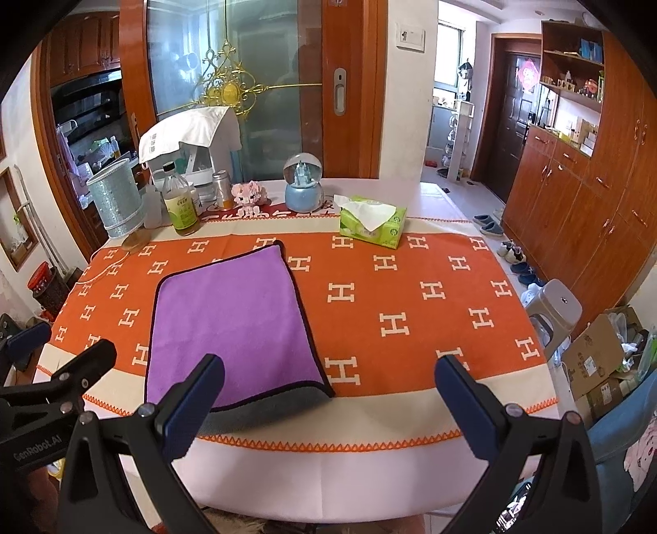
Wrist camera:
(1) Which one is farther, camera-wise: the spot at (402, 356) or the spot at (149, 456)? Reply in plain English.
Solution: Between the spot at (402, 356) and the spot at (149, 456), the object deeper in the scene is the spot at (402, 356).
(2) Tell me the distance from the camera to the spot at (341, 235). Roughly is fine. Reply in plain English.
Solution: The spot at (341, 235) has a depth from the camera of 57 cm.
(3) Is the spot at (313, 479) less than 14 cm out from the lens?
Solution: no
